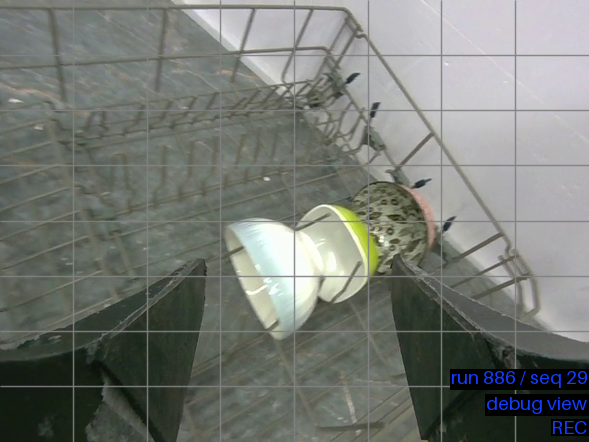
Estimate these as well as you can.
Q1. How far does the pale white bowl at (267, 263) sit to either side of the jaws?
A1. 1.0 inches left.

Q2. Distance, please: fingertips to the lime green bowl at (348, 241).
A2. ~10.6 inches.

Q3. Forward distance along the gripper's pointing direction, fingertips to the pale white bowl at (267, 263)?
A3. ~4.1 inches.

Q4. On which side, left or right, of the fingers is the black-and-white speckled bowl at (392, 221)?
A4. Right.

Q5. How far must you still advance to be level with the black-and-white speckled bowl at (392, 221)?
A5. ~8.3 inches.

